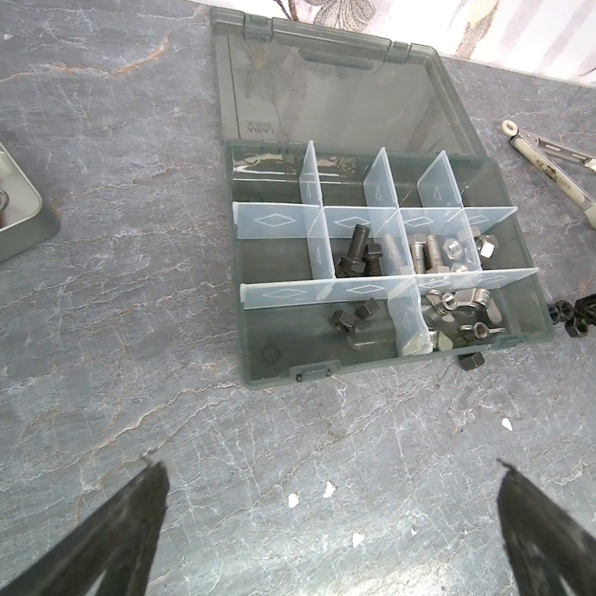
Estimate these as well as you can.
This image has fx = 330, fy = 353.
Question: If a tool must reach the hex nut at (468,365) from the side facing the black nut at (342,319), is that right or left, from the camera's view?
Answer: left

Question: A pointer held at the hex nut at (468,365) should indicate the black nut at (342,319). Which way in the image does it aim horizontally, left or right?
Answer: left

